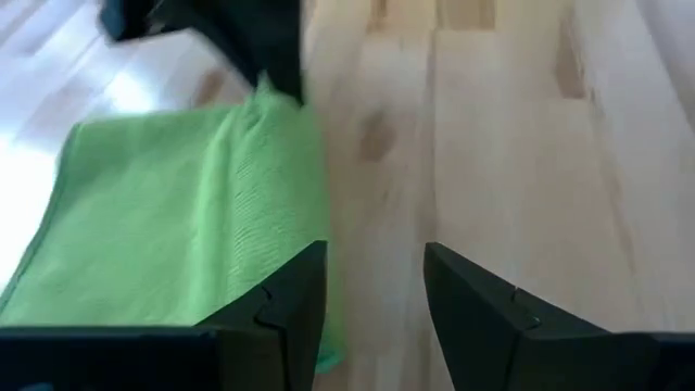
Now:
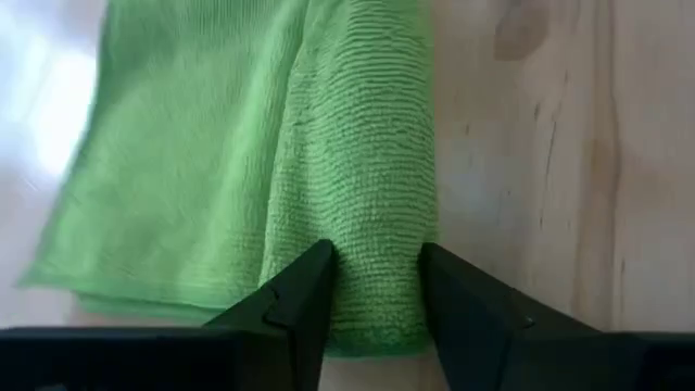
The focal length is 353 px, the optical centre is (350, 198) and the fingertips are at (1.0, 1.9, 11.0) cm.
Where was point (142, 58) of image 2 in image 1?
[96, 173]
